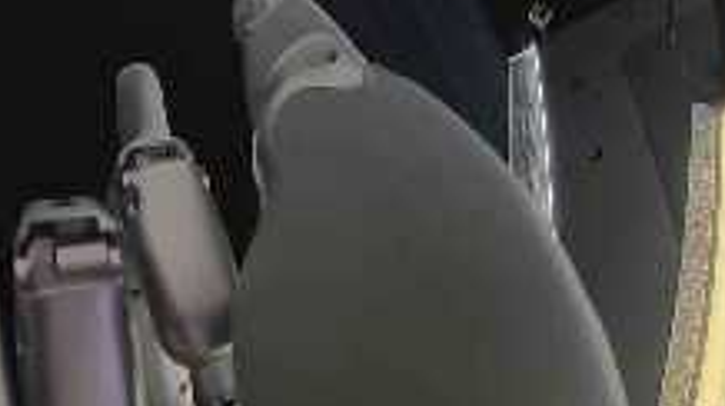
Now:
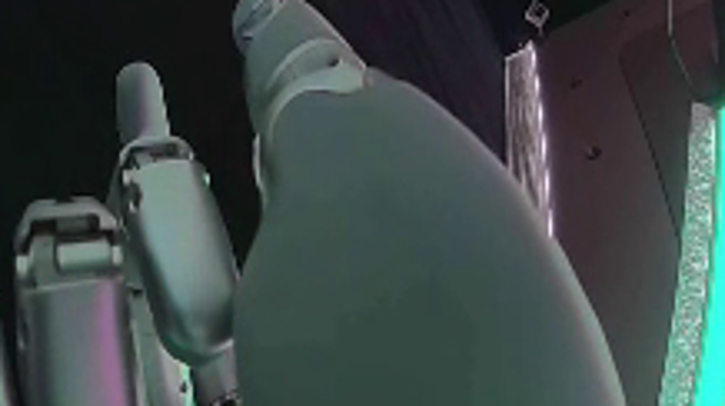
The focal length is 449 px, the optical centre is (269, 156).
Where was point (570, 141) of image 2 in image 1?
[572, 143]
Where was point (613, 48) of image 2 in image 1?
[616, 50]
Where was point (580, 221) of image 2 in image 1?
[582, 222]
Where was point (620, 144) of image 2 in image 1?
[622, 146]
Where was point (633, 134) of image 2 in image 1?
[635, 136]
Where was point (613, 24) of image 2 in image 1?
[616, 26]
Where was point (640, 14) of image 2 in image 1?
[642, 17]
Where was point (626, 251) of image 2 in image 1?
[628, 252]
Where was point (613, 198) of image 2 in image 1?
[615, 199]
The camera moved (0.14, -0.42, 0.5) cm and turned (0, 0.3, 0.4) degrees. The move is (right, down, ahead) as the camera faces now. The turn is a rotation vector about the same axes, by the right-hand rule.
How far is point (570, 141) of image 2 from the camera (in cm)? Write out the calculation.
Same point in image 1: (572, 143)
Lens distortion: too large to triangulate
Depth by eye: about 197.4 cm
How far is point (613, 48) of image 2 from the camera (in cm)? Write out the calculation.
Same point in image 1: (616, 50)
Lens distortion: too large to triangulate
Depth by eye: about 204.9 cm
